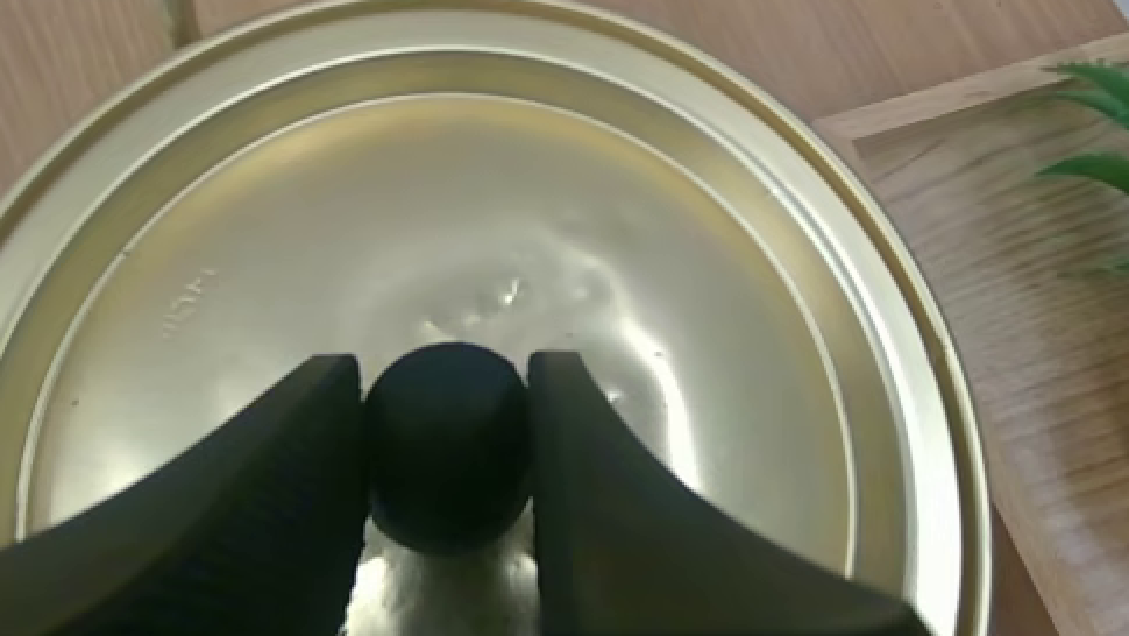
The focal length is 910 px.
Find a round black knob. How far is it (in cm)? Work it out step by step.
Location: (445, 413)
Opposite edges: (448, 343), (448, 553)
Apparent size = 553 - 343 = 210 px
Actual size ≈ 2.9 cm
Depth = focal length · actual size / apparent size = 910 · 2.9 / 210 = 12.6 cm
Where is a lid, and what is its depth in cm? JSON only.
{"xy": [382, 173], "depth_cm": 16.6}
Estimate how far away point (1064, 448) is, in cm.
21.5
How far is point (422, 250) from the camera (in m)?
0.158
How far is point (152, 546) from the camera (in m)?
0.072
